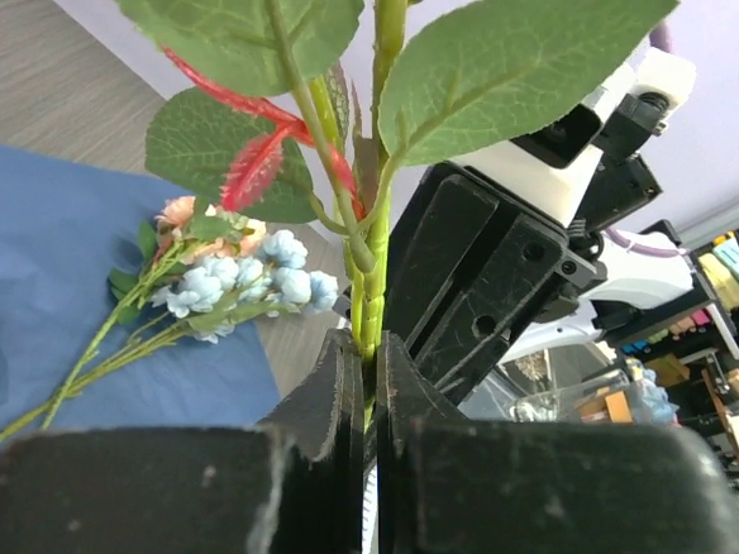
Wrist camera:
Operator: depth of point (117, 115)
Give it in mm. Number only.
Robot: 617
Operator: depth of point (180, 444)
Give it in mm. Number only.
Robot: 33
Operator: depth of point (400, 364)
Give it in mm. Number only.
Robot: 111
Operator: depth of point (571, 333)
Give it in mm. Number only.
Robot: 534
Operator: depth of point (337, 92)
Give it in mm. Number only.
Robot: 98
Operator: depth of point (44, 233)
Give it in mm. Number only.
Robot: 477
